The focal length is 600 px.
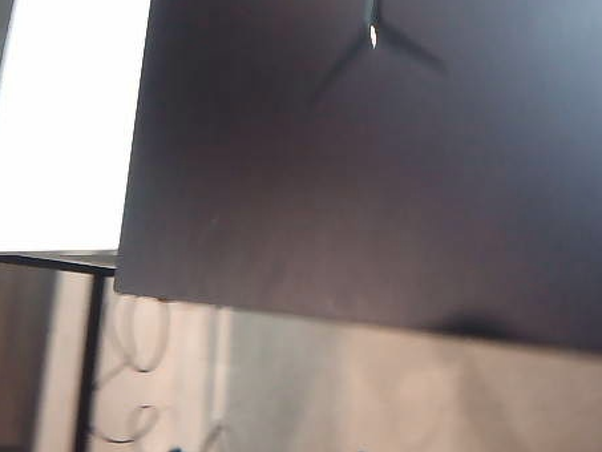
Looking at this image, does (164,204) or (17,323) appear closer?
(164,204)

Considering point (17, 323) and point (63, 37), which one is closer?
point (63, 37)

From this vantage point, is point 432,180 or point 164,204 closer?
point 432,180

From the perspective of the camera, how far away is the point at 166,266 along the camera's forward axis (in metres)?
0.285

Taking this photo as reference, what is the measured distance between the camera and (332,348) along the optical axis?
1.316 m

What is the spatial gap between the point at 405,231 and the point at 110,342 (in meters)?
2.017

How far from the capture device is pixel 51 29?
0.600 meters

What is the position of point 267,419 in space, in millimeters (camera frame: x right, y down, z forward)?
(-78, 458, 1443)

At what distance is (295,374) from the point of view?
55.00 inches

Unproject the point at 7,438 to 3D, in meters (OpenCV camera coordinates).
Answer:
(-1.046, 0.756, 2.217)

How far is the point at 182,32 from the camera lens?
313 mm

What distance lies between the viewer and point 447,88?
170 mm

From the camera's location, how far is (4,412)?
2216 millimetres

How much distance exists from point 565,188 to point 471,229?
26 mm

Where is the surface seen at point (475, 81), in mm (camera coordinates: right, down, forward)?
(48, -39, 163)

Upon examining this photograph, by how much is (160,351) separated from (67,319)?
1.905 ft

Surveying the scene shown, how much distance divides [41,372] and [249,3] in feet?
7.654

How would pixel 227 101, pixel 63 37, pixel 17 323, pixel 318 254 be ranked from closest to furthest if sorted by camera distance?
pixel 318 254, pixel 227 101, pixel 63 37, pixel 17 323

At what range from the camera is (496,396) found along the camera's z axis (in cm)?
98.4

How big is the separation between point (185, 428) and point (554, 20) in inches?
67.59

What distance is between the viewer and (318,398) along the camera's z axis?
4.345 ft

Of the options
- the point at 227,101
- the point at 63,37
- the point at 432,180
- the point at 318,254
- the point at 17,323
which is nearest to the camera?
the point at 432,180

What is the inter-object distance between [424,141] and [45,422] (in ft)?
7.895
